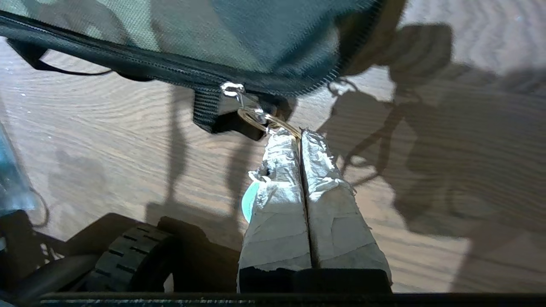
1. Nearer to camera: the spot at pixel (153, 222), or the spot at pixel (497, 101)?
The spot at pixel (497, 101)
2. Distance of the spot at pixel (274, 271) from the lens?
6.6 cm
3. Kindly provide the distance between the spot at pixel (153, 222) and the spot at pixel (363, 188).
32.7 cm
